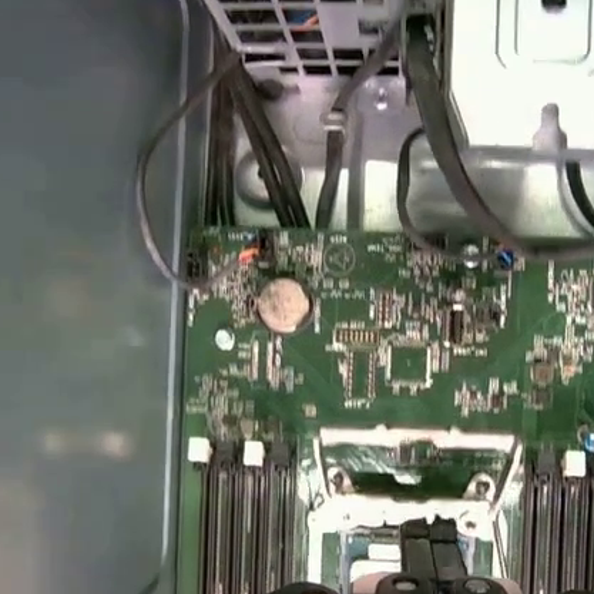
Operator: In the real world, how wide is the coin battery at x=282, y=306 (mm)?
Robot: Around 20 millimetres across.
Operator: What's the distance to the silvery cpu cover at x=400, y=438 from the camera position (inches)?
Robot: Close to 8.6 inches.
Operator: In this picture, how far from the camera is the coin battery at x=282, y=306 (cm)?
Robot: 21.5 centimetres, roughly.
